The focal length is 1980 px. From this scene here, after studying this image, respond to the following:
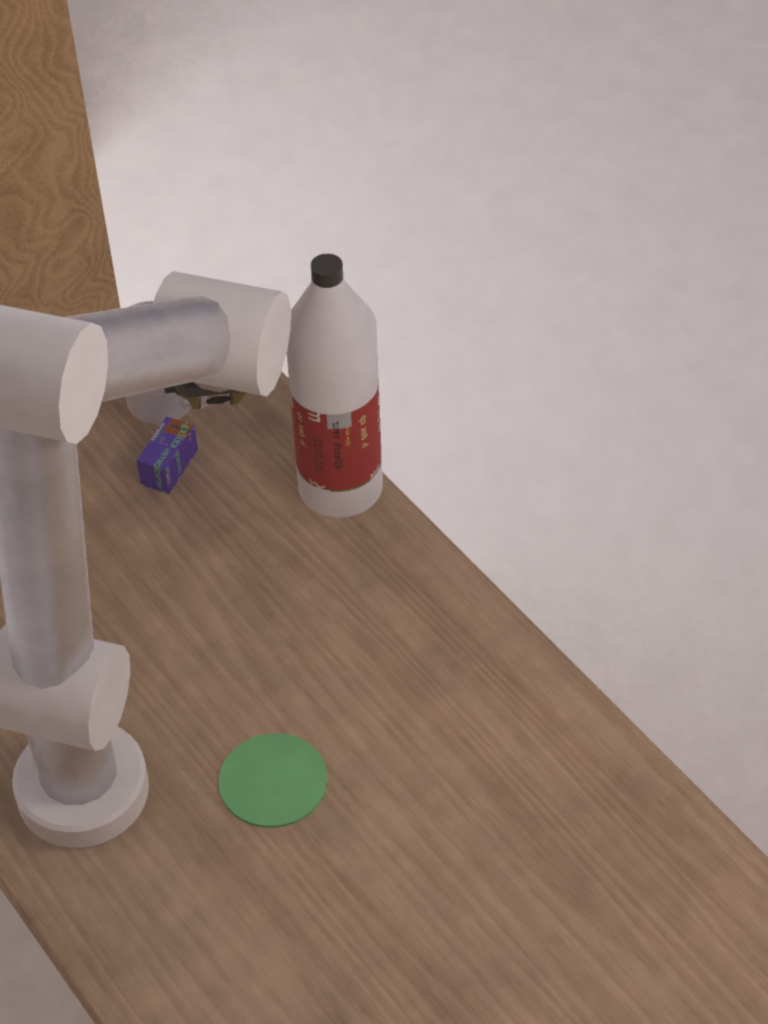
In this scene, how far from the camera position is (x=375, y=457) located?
1.996 metres

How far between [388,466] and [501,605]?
0.987 meters

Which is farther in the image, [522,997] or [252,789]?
[252,789]

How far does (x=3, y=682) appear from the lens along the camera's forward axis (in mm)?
1656

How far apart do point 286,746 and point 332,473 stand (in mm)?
292

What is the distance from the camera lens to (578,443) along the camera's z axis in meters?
2.943

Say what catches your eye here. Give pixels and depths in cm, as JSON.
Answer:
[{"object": "box", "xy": [167, 455], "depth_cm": 204.0}, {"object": "bottle", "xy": [335, 394], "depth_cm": 189.3}]

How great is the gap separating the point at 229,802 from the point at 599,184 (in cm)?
178.5

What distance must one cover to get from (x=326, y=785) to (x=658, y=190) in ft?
5.757

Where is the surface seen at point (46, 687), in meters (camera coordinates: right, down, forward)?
(-0.281, 0.146, 1.648)

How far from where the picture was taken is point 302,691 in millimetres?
1894

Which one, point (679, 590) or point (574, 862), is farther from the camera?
point (679, 590)

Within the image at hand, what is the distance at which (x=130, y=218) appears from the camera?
3291mm

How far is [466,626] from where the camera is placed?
6.362 ft

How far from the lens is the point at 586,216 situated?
3.267 metres

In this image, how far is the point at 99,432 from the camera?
211.8 cm

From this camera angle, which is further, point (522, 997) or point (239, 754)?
point (239, 754)

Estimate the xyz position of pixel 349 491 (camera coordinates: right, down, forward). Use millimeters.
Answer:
(-35, -21, 2004)
